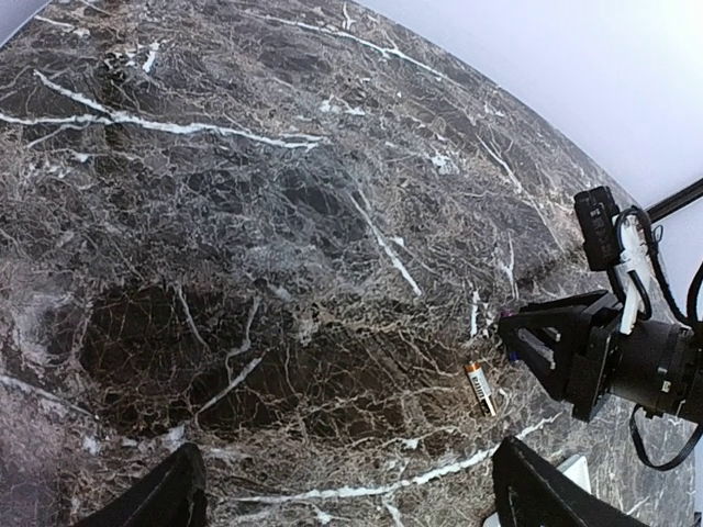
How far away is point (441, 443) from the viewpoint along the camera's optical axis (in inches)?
8.68

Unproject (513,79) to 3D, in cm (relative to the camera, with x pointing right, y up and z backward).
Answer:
(27.2, 29.5, -50.6)

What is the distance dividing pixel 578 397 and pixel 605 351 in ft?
0.122

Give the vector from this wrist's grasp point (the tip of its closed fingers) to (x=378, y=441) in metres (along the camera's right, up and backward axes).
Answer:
(0.019, -0.049, -0.110)

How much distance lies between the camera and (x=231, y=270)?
0.204m

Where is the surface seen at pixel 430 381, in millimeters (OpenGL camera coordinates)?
(58, -76, -235)

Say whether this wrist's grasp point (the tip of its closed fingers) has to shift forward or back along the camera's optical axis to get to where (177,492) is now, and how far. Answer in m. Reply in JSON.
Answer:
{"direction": "back", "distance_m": 0.018}

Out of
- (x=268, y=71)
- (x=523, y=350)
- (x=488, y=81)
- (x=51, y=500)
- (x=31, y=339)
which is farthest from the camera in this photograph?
(x=488, y=81)

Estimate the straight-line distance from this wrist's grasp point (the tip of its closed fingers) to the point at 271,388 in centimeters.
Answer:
10.5

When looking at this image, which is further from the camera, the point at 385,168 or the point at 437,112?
the point at 437,112

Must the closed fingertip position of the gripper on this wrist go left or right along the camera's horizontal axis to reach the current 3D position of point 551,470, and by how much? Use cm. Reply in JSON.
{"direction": "right", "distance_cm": 4.6}

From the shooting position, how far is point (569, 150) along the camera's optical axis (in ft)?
1.745

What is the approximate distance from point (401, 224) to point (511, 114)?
0.325 metres

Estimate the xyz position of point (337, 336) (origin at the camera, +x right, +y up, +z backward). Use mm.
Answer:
(-3, -42, -219)

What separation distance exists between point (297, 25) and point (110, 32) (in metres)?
0.182

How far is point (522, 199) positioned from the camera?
14.95 inches

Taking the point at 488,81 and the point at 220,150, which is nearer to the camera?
the point at 220,150

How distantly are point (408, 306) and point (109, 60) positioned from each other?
286 mm

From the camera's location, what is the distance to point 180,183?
20.9cm

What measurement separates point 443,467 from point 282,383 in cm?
12.0

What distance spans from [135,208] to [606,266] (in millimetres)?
287

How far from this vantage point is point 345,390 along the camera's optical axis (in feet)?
0.681

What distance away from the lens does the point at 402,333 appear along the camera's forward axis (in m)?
0.240

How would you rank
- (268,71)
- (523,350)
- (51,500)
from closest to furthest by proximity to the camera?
(51,500) < (523,350) < (268,71)

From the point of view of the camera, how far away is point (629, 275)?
7.07 inches

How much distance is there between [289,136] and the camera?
261mm
